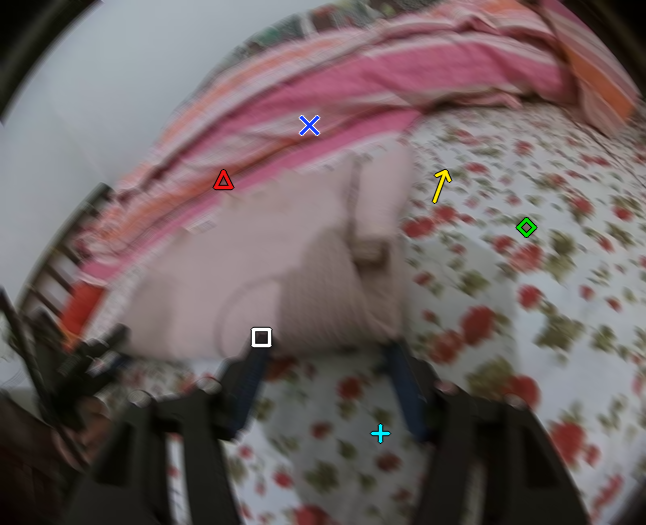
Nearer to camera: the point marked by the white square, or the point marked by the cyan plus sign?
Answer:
The point marked by the cyan plus sign.
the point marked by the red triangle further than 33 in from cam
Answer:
No.
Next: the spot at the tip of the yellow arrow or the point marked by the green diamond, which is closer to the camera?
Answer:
The point marked by the green diamond.
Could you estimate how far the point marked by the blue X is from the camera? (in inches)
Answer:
13.3 in.
